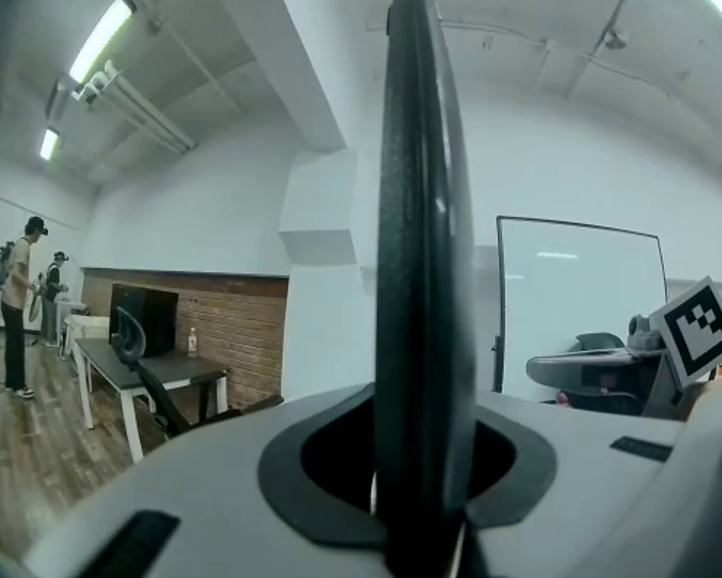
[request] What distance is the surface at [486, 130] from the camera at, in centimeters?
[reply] 113 cm
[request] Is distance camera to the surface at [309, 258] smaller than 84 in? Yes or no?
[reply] yes
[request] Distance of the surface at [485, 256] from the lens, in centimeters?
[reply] 103 cm
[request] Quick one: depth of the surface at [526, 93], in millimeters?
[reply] 1093 mm
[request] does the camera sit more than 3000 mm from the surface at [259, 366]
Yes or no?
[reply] no
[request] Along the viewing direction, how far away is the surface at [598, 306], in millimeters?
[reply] 725 mm
